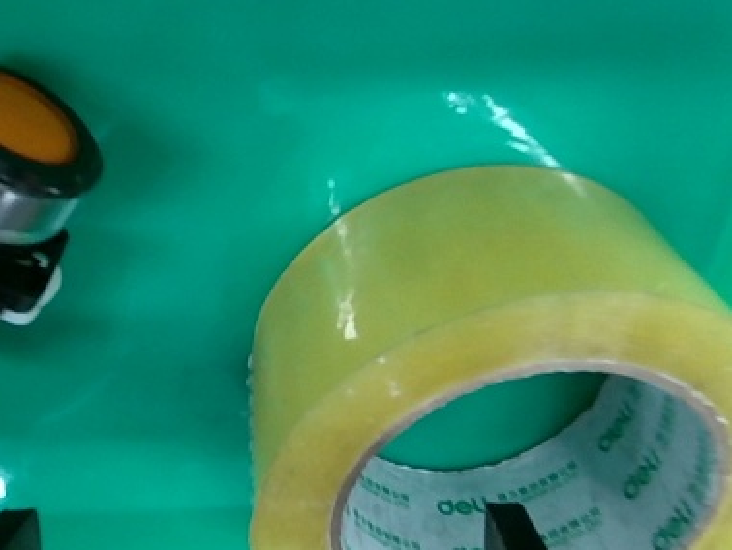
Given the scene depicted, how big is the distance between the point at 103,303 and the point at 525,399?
0.109 metres

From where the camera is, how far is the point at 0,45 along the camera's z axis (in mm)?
129

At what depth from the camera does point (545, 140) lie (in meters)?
0.158

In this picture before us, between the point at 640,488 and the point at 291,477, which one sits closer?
the point at 291,477

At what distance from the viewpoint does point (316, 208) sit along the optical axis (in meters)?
0.158

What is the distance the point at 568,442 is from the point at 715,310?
8.2cm

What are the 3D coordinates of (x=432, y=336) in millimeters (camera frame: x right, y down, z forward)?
(11, 10, 125)

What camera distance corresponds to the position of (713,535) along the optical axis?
16.4 cm

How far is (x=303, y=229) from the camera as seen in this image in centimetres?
16.1

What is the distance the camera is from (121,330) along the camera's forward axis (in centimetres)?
16.7

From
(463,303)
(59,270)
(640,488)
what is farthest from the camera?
(640,488)

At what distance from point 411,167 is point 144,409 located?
87mm

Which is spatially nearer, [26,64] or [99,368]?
[26,64]

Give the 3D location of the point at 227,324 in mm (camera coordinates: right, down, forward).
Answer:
(-32, 11, 171)

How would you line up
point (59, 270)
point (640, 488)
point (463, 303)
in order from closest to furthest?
point (463, 303) < point (59, 270) < point (640, 488)

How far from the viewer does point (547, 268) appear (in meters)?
0.130

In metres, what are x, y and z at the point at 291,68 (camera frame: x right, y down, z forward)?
(-0.014, -0.039, 0.141)

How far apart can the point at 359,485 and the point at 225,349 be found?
4.7 centimetres

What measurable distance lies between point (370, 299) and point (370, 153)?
3.4cm

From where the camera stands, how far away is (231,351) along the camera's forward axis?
17.5cm

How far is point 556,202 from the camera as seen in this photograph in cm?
14.8

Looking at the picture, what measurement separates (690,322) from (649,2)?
0.062 meters
